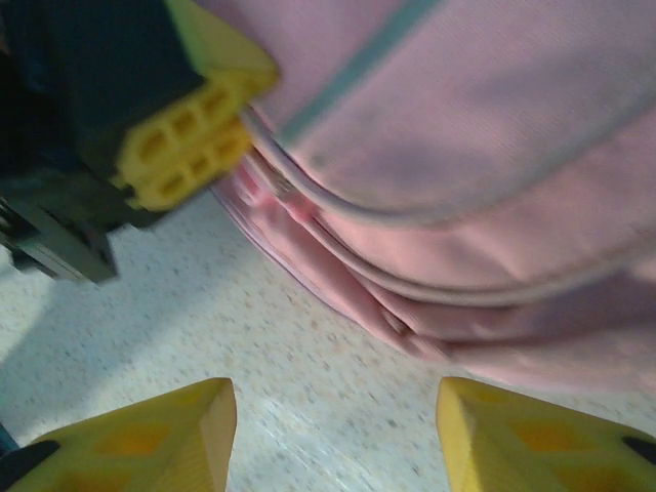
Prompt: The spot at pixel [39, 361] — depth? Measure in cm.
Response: It's 32.6 centimeters away.

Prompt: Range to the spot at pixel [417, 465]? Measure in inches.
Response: 7.9 inches from the camera.

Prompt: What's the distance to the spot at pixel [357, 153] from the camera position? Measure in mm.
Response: Its depth is about 119 millimeters.

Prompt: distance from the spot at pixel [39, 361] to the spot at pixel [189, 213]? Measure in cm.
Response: I'd say 18.6 centimeters.

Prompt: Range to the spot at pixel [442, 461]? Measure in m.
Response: Approximately 0.196 meters.

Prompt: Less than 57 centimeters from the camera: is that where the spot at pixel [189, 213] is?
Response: Yep

